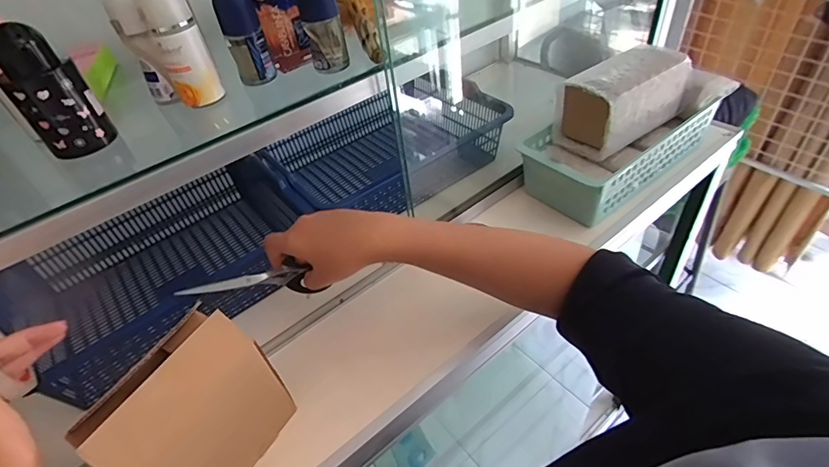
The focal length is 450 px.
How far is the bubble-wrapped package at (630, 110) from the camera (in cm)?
62.7
